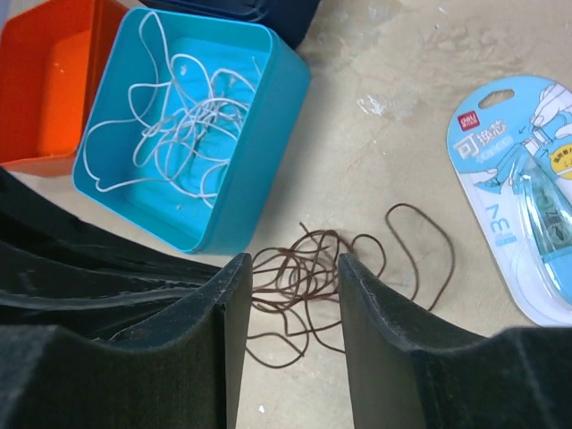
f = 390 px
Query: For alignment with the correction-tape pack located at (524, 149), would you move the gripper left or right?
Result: right
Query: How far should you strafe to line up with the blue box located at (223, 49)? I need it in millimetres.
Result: 71 left
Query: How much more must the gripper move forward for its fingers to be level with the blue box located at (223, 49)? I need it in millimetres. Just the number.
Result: 282
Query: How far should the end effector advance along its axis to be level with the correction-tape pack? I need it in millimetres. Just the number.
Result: 110
